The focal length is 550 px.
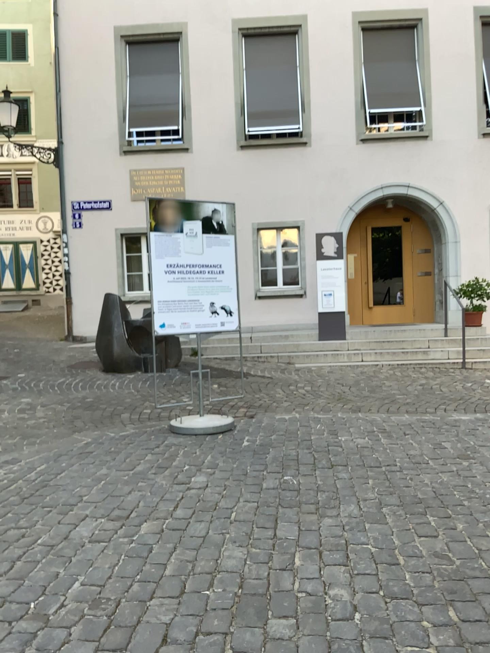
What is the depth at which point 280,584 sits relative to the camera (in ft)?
7.53

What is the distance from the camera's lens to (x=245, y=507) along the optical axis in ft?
10.2

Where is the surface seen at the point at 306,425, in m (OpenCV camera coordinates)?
(0.55, 0.95, 4.87)

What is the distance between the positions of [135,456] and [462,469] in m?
2.31

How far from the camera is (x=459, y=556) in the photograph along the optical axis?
8.24 feet

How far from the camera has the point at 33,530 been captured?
2836mm

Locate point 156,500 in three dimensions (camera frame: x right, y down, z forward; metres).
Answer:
(-0.52, 1.06, 3.22)

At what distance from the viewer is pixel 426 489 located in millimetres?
3316

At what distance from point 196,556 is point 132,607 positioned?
441 millimetres

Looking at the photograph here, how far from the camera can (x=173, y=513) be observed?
3.04 m

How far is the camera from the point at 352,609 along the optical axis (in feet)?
6.92

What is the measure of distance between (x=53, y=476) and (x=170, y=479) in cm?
79

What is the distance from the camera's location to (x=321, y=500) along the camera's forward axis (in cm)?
319

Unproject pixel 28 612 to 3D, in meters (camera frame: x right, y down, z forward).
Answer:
(-0.85, 1.15, 2.14)

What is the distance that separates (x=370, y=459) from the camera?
394 centimetres
